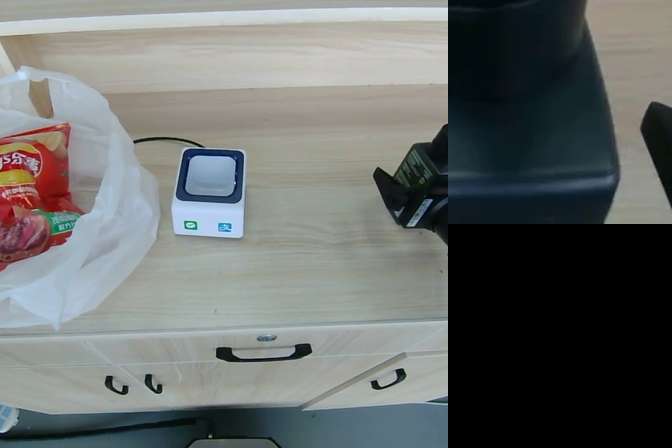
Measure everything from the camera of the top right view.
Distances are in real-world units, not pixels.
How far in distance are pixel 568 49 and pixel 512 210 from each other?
2.7 centimetres

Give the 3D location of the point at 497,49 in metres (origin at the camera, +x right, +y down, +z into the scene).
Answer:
(-0.009, -0.009, 0.065)

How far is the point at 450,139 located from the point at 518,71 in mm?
14

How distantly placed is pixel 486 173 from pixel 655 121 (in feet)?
0.23

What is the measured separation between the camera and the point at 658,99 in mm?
220

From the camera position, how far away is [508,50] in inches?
2.59

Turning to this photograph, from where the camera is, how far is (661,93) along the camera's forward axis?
0.22 meters

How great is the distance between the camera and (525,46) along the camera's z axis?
0.07 meters

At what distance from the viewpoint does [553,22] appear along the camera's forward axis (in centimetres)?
6.6

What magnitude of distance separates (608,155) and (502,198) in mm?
17

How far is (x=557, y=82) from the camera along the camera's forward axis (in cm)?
7.8

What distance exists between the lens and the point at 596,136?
7.3cm

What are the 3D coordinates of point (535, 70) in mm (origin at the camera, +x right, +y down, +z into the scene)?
(-4, -6, 72)

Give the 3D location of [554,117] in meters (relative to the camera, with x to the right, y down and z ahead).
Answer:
(-0.001, 0.001, 0.074)

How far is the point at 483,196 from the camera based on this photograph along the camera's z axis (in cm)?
6.5

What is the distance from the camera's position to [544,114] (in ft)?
0.24
